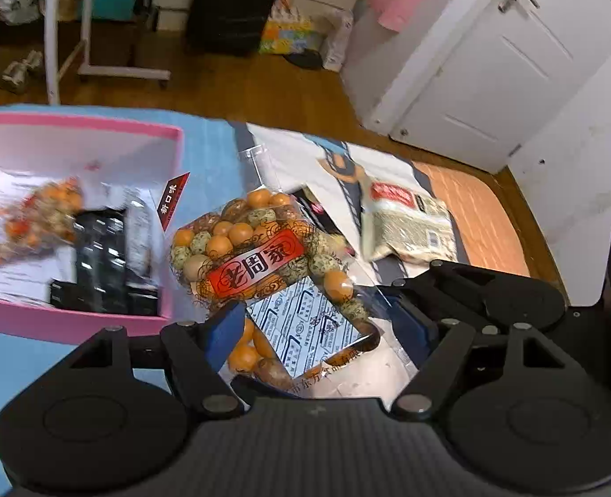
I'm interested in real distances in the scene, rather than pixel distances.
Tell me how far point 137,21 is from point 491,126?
5.828 ft

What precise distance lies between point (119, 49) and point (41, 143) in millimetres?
1139

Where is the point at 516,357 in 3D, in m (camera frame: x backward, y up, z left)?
(-0.071, -0.030, -0.056)

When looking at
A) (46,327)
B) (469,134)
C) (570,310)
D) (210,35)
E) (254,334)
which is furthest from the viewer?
(469,134)

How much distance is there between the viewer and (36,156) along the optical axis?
284 mm

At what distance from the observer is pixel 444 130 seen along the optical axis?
1.470 meters

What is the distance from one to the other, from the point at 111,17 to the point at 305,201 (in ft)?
4.122

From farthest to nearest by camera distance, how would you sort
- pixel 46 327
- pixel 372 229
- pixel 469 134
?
pixel 469 134 > pixel 372 229 > pixel 46 327

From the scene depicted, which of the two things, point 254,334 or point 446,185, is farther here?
point 446,185

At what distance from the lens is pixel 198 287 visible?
184 millimetres

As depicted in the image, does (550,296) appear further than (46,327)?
No

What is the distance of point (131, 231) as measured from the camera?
1.010 feet

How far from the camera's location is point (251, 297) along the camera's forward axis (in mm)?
179

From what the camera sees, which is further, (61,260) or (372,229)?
(372,229)

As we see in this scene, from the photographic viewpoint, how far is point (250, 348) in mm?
170

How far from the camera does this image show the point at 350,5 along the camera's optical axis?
1.435m

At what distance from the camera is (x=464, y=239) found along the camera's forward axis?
0.564 m

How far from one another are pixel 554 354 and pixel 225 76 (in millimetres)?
1507

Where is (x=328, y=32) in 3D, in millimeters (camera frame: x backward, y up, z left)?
(-1543, 1186, -118)

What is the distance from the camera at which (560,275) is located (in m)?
1.414

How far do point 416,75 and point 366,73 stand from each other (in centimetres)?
30.6

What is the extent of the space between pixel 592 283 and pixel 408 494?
1.884 m

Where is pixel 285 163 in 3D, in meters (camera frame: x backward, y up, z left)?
(-0.501, 0.131, 0.032)
